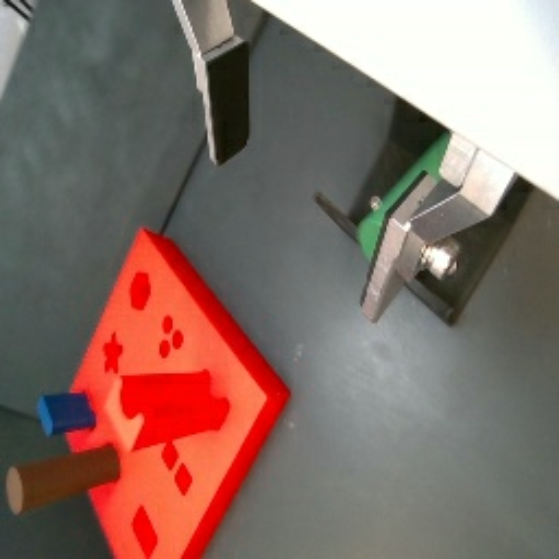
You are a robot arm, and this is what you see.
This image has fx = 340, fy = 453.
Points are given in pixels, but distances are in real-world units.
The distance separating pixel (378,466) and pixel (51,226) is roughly 435 mm.
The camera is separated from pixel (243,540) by 356 mm.
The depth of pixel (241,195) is 407 mm.
